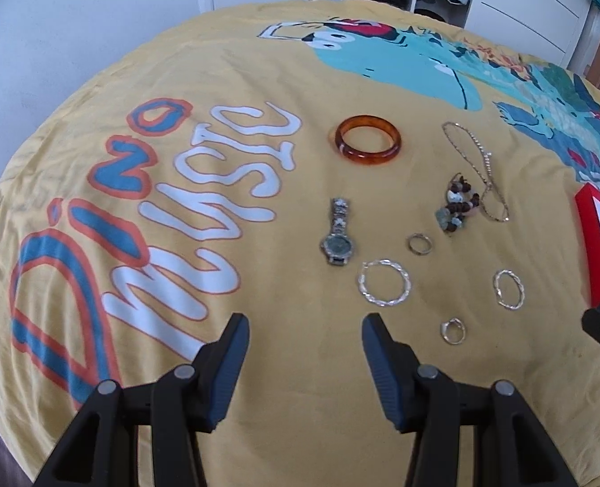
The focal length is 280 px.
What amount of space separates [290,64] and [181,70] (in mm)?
191

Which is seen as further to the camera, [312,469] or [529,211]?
[529,211]

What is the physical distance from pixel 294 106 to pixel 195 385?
1.032ft

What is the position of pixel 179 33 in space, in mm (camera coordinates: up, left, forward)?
(608, 352, 559)

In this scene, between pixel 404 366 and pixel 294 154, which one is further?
pixel 294 154

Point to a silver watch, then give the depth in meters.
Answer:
[337, 237], 0.217 meters

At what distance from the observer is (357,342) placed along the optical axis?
17.2 cm

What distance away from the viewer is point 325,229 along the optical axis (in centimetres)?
22.0

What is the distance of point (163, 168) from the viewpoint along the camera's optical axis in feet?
0.794

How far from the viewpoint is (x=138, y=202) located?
21.6 centimetres

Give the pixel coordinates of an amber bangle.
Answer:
(368, 139)

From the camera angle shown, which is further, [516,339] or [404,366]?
[516,339]

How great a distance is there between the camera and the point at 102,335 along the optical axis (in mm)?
154

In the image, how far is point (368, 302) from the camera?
0.188 meters

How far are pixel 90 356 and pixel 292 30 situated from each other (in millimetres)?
693

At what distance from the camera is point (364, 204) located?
0.778ft

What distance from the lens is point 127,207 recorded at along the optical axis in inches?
8.39

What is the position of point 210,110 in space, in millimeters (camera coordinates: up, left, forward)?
(164, 111, 297)

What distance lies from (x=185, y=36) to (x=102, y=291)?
687mm
